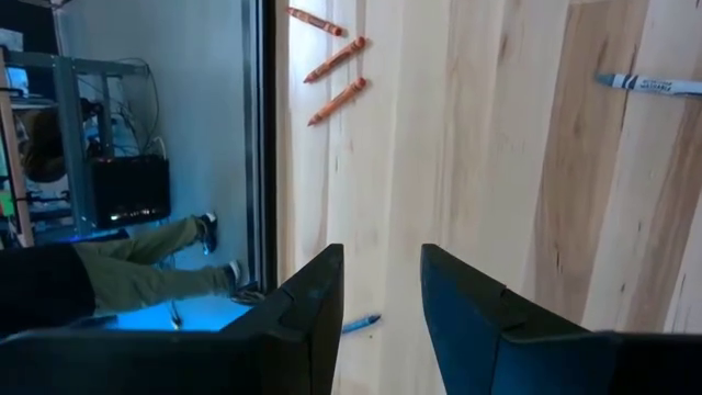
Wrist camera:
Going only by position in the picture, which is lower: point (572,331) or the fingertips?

point (572,331)

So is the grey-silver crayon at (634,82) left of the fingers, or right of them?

right

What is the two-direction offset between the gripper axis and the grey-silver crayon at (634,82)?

0.166 metres to the right, 0.049 metres up

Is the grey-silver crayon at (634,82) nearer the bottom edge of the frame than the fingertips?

no

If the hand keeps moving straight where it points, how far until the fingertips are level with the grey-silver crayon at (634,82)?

approximately 0.137 metres

